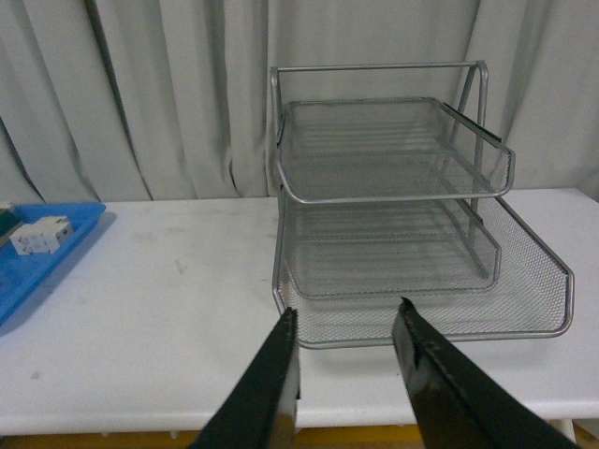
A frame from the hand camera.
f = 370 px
[request] Need the closer of point (164,62) and point (442,353) to the camera. Use a full sentence.
[reply] Between point (164,62) and point (442,353), the lens is nearest to point (442,353).
[request] Compute the depth of point (353,34) in camera coordinates. Measure in centimeters. Use a full sentence.
[reply] The distance between the lens and point (353,34) is 63.1 centimeters.
[request] camera to point (70,420) distance pls
Measure in centimeters. Use a full sentence.
[reply] The distance from the camera to point (70,420) is 36.5 centimeters.
[request] depth of point (83,253)
Measure in centimeters. Use a full sentence.
[reply] The camera is separated from point (83,253) by 61.2 centimeters.
[request] how far away is point (218,229) from the camera in this shot
Measure in centimeters. Use a full sentence.
[reply] Point (218,229) appears at a camera distance of 66.3 centimeters.
[request] If I drew a straight line from point (353,34) to point (218,229), how long would it be, in centimeters? Use a full sentence.
[reply] Measured in 3D, the distance from point (353,34) to point (218,229) is 41.0 centimeters.
[request] Quick one: depth of point (93,94), in centimeters? Use a full sentence.
[reply] Along the camera's viewing axis, point (93,94) is 63.1 centimeters out.
[request] Taking depth into account, what's the distance between point (164,62) and point (83,253), in centimeters? Use a full sentence.
[reply] The Euclidean distance from point (164,62) to point (83,253) measures 34.5 centimeters.
